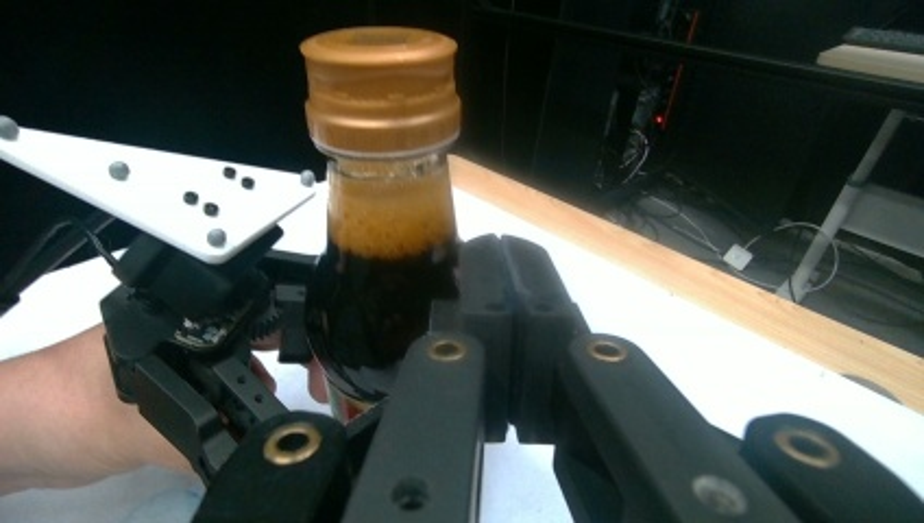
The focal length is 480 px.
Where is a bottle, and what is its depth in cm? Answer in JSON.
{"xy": [382, 107], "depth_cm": 11.1}
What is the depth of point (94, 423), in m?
0.18
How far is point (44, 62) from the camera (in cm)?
55.6
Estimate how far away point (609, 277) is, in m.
0.44
